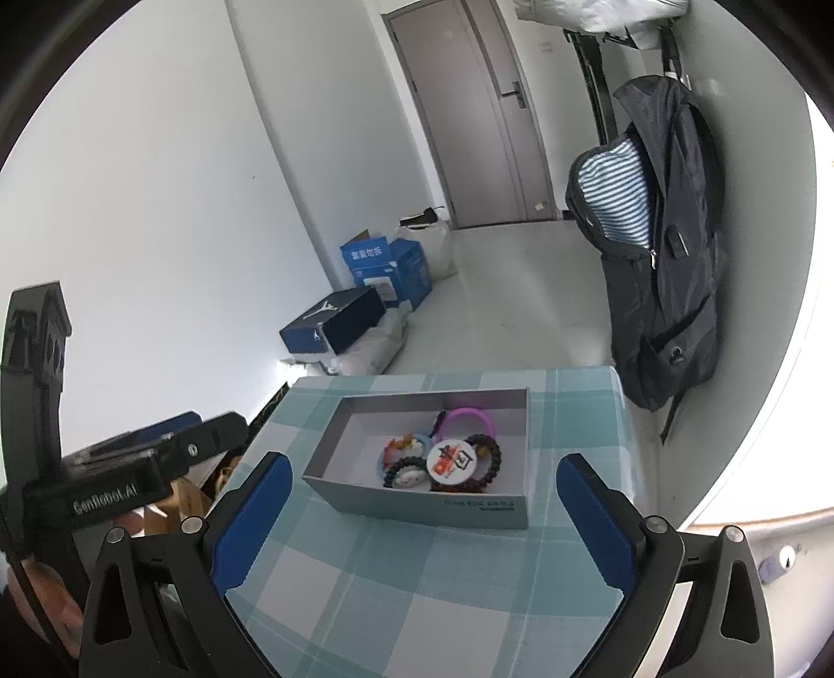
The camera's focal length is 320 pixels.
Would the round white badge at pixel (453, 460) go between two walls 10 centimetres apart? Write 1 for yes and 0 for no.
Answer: 1
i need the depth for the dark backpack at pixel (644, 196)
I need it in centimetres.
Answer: 28.6 centimetres
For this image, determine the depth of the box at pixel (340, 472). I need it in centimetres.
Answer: 28.9 centimetres
